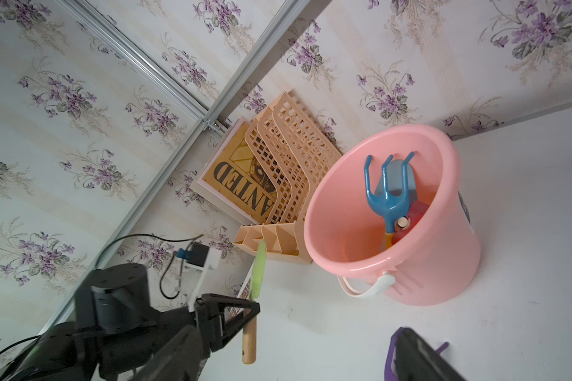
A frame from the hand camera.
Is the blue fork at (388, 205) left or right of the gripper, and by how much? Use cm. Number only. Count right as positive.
14.7

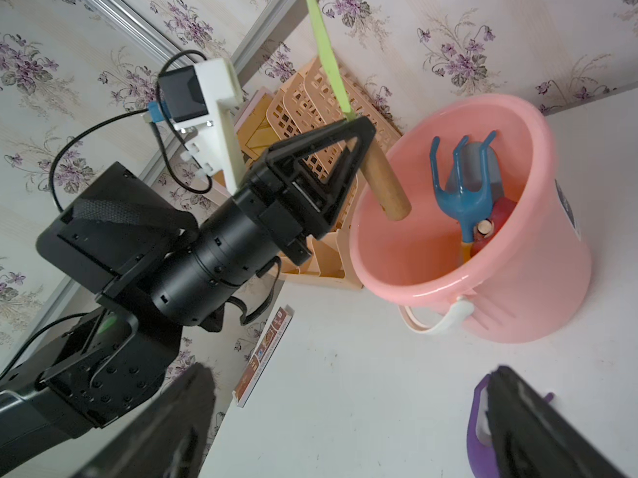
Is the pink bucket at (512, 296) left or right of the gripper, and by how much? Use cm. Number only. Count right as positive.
14.3

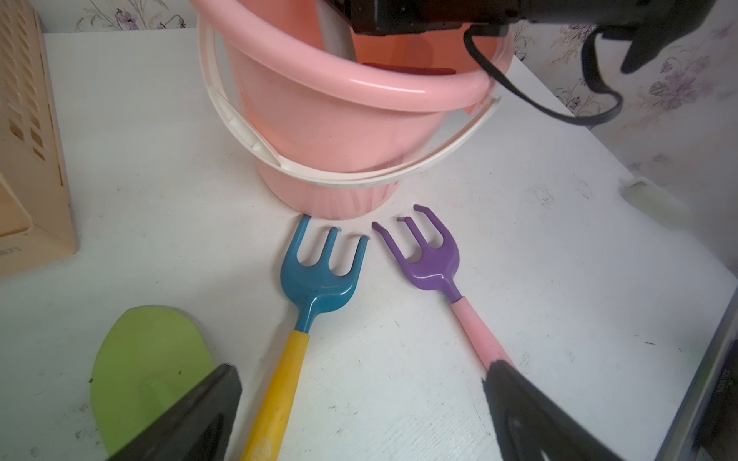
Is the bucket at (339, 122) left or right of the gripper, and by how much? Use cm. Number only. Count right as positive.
-1.4

